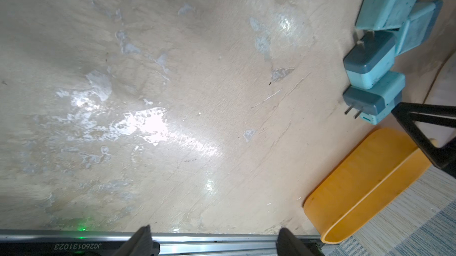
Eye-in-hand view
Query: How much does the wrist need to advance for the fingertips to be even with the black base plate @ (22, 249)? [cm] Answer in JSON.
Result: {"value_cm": 4.0}
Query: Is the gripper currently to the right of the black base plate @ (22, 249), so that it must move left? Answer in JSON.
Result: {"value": true}
